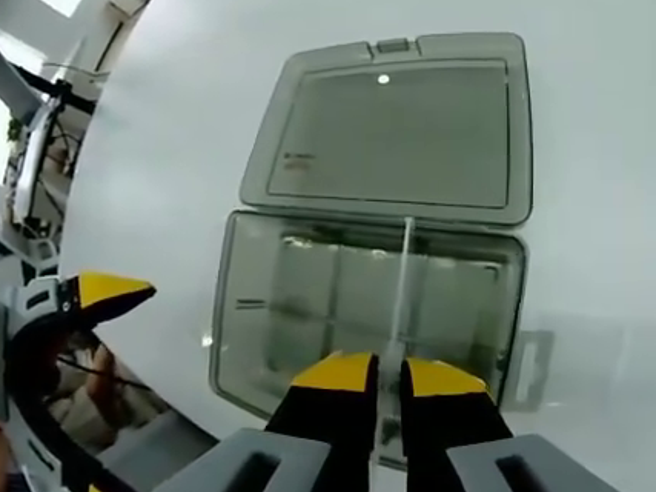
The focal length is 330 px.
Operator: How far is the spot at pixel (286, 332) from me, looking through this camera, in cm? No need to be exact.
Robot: 21 centimetres
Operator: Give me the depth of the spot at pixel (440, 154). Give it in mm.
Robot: 154 millimetres
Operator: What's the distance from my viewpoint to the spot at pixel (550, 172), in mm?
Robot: 145 millimetres
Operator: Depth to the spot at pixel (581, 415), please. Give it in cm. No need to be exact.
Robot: 12 centimetres
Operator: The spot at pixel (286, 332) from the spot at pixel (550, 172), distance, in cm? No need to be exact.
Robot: 19 centimetres
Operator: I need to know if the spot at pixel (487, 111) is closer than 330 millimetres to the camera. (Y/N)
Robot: Y
